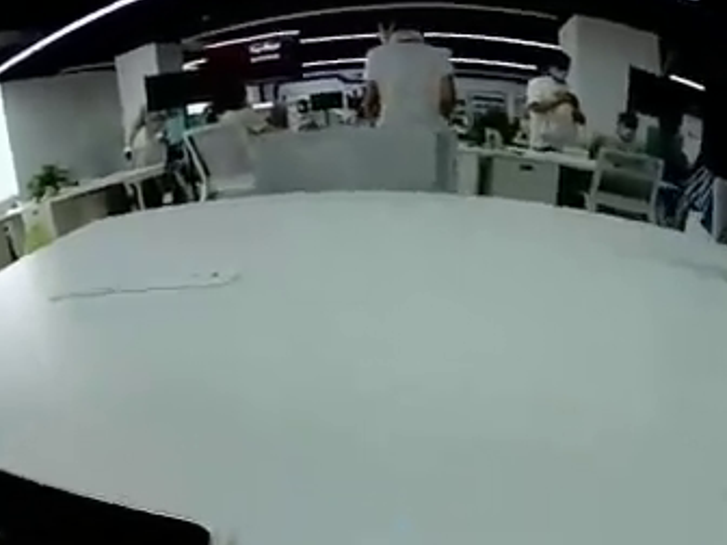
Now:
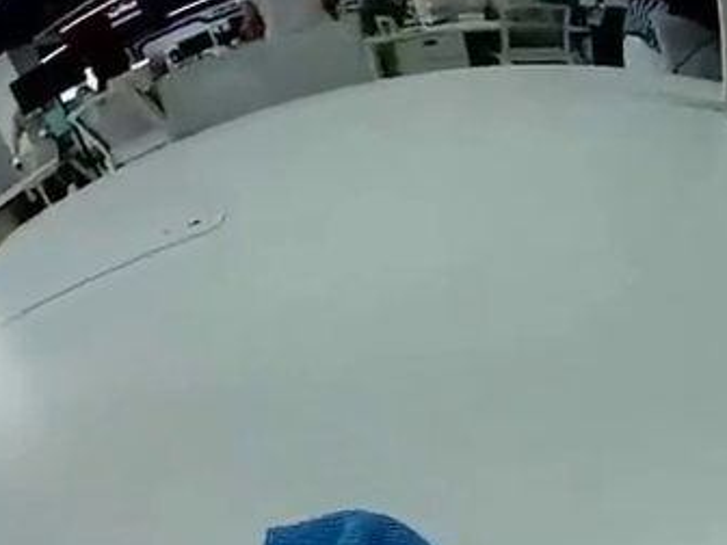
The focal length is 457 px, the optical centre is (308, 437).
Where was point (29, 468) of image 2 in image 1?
[23, 404]
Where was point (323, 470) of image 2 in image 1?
[184, 459]
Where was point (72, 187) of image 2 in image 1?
[168, 197]
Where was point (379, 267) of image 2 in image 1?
[305, 348]
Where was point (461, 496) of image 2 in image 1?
[250, 499]
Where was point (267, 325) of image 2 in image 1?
[210, 365]
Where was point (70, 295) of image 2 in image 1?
[106, 298]
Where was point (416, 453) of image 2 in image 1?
[241, 467]
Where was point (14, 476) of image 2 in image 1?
[11, 406]
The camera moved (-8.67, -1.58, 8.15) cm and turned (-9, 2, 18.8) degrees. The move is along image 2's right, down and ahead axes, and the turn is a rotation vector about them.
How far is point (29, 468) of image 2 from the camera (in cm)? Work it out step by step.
Match in image 1: (23, 404)
Lens distortion: too large to triangulate
Depth by eye ~ 23.9 cm
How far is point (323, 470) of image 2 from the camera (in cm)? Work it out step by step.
Match in image 1: (184, 459)
Lens distortion: small
With the camera's turn undone = (184, 459) rotated by (9, -2, -18.8) degrees = (169, 430)
Parallax in x = 169 - 323 = -154 px
Pixels from centre = 169 - 308 = -139 px
Depth = (focal length * move right - pixels from centre * move ahead) / parallax = (457 * (-8.67) - (-139) * 8.15) / (-154) = (-3962.19 - (-1132.85)) / (-154) = -2829.34 / (-154) = 18.4 cm
